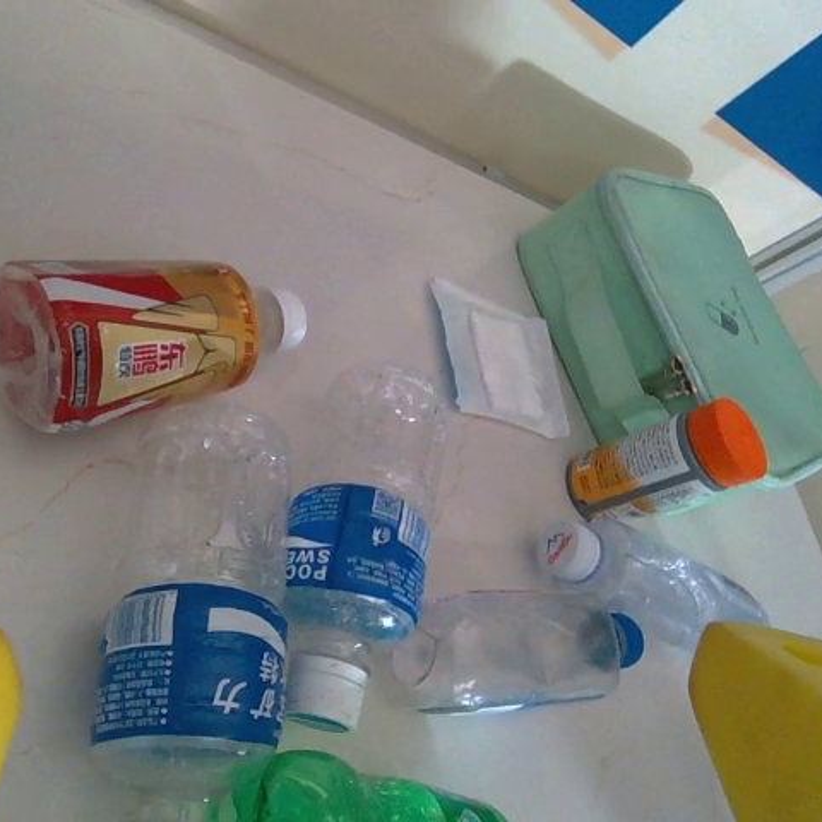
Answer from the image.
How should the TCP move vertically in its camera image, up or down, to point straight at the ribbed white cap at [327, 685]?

Down.

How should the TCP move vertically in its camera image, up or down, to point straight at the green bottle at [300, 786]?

Down.

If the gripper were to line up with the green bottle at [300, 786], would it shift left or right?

Left.

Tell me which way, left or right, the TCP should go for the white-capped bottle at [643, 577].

Right.

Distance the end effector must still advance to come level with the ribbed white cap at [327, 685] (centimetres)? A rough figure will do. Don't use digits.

Eleven centimetres.

